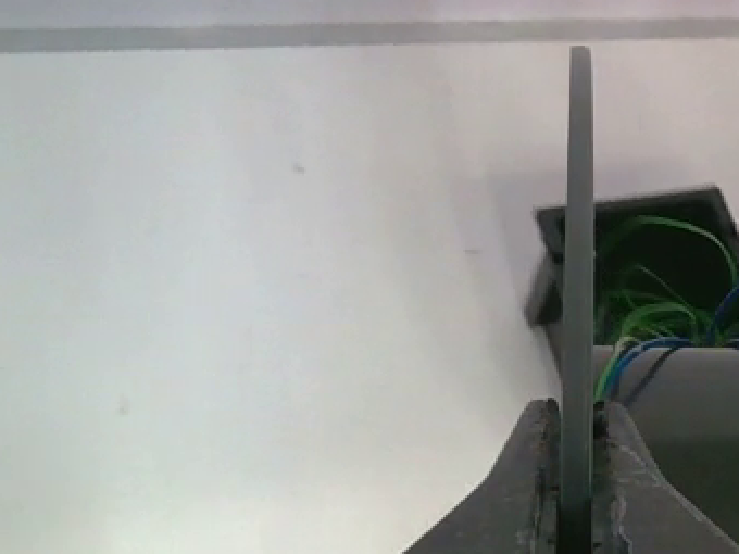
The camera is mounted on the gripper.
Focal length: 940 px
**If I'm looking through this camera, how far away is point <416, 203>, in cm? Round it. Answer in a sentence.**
The distance from the camera to point <416, 203> is 62 centimetres.

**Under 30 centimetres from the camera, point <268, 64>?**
No

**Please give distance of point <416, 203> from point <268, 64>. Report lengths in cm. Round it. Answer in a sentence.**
As the crow flies, point <416, 203> to point <268, 64> is 15 centimetres.

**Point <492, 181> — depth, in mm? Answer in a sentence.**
The estimated depth of point <492, 181> from the camera is 635 millimetres.

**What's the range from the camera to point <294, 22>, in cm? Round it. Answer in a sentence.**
Point <294, 22> lies at roughly 70 centimetres from the camera.

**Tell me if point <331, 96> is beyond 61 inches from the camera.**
No

